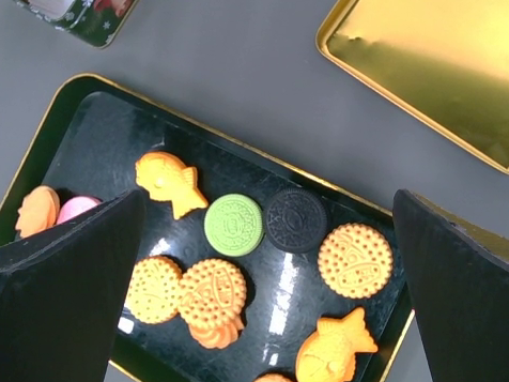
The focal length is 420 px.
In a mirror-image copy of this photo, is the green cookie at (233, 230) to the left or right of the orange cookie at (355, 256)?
Right
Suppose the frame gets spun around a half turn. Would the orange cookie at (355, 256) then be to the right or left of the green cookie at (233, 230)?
Left
